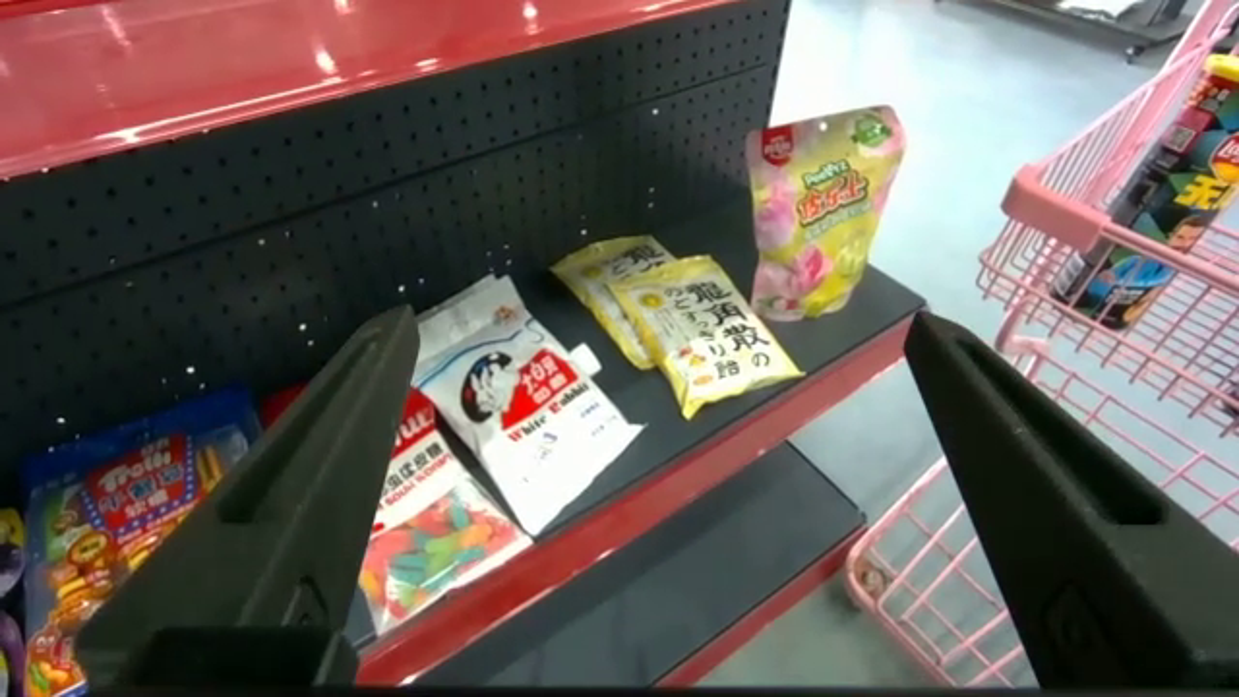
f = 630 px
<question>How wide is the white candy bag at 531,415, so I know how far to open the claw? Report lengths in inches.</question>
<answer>4.7 inches</answer>
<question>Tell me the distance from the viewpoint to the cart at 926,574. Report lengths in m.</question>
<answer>0.951 meters</answer>
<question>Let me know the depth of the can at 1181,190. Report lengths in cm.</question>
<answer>44.6 centimeters</answer>
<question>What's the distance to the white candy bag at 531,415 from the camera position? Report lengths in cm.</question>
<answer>52.4 centimeters</answer>
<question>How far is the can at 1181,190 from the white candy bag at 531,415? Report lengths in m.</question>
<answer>0.513 meters</answer>
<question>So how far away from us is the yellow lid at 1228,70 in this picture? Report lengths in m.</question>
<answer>0.414 meters</answer>
